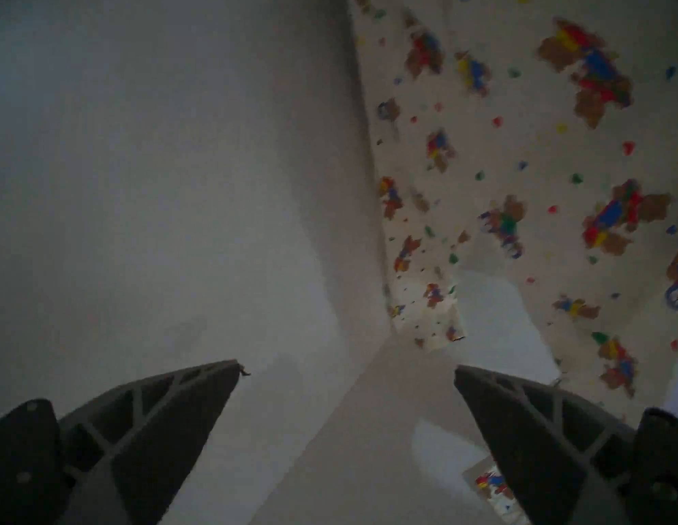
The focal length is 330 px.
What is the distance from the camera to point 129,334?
14.09 inches

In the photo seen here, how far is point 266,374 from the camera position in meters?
0.543

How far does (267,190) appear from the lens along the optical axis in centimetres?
44.2

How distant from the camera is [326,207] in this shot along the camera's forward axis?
530 millimetres

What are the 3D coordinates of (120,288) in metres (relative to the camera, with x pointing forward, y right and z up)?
(0.339, -0.235, -0.027)

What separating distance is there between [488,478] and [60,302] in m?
0.687

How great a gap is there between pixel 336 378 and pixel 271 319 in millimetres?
255

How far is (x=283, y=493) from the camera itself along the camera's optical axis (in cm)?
62.4

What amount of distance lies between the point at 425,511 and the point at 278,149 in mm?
640

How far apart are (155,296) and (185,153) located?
164mm

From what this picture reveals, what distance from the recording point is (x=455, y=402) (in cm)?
64.7

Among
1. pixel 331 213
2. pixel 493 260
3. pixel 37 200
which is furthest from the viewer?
pixel 493 260

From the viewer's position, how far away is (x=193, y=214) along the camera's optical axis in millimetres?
375

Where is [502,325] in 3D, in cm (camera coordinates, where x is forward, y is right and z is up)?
(72.9, 37.7, -14.4)

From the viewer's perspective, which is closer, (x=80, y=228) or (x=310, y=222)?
(x=80, y=228)

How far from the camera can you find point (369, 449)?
2.086 feet

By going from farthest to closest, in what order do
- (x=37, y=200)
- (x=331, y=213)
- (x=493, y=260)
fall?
(x=493, y=260) → (x=331, y=213) → (x=37, y=200)

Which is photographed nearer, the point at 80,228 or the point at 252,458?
the point at 80,228

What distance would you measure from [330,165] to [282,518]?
0.669m

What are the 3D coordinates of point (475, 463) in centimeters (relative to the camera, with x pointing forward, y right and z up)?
(55.3, 25.0, -36.9)

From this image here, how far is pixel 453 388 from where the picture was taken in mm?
668

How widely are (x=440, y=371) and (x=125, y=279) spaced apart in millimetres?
622
